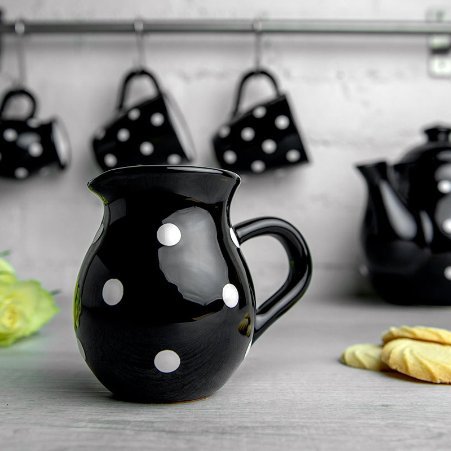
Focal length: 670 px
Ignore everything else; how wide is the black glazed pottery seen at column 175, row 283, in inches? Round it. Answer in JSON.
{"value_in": 5}
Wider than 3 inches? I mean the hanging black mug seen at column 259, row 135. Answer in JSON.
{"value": true}
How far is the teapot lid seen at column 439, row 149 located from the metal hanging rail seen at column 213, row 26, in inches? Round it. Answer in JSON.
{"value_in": 13}
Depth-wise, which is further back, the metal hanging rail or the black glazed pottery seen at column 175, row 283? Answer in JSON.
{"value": "metal hanging rail"}
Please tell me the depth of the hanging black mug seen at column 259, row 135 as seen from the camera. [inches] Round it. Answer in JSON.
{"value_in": 33}
